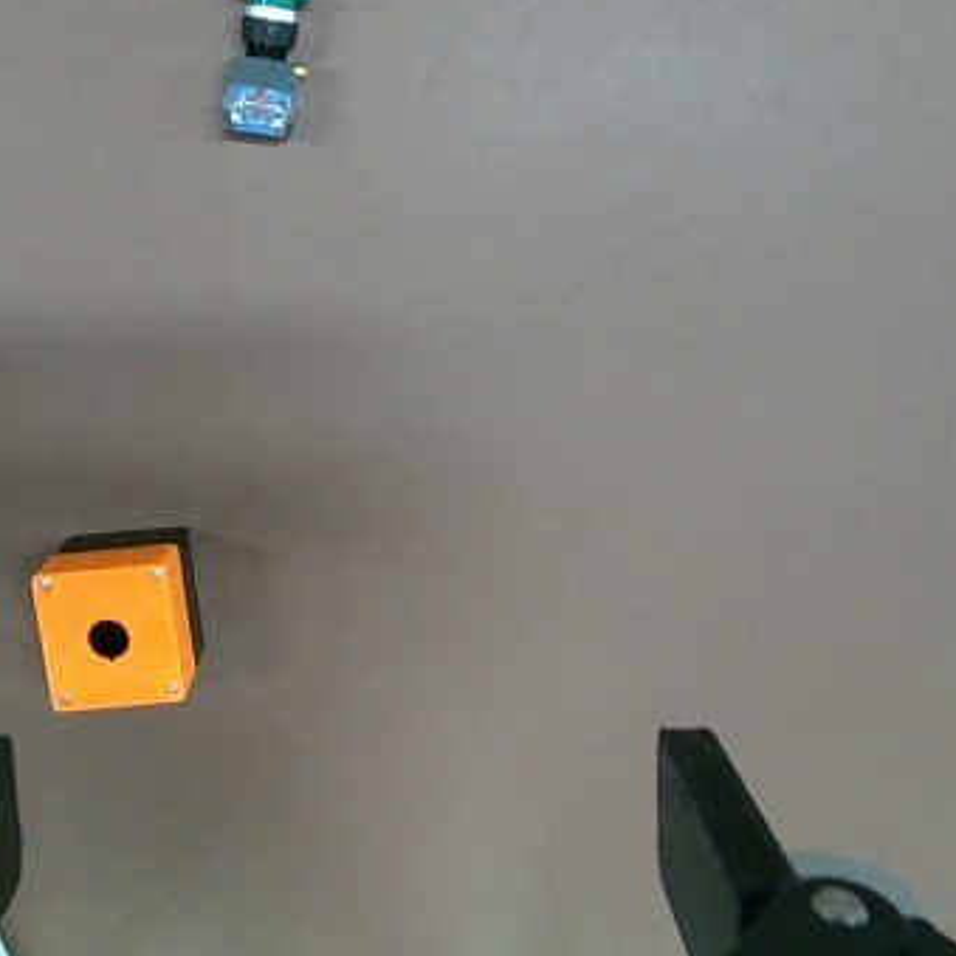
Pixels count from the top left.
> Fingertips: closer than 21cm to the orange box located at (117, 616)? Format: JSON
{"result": false}
